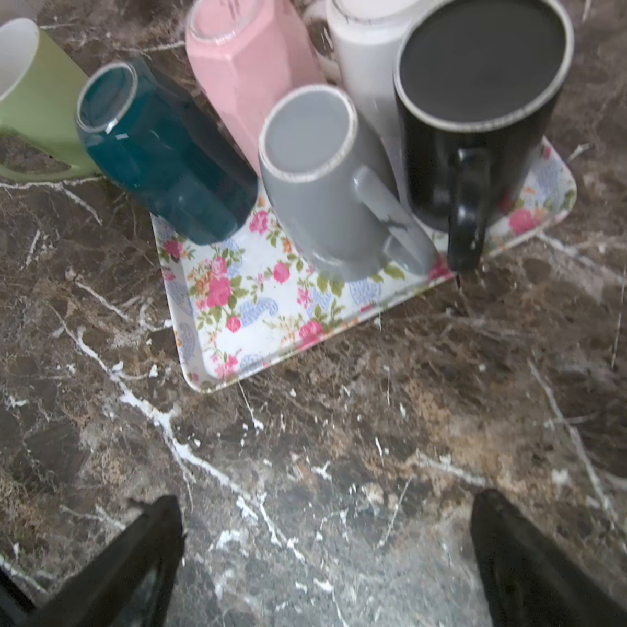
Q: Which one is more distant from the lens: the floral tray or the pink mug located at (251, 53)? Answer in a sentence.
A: In terms of distance to the camera, between the floral tray and the pink mug located at (251, 53) the larger belongs to the floral tray.
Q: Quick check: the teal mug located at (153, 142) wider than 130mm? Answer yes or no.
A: no
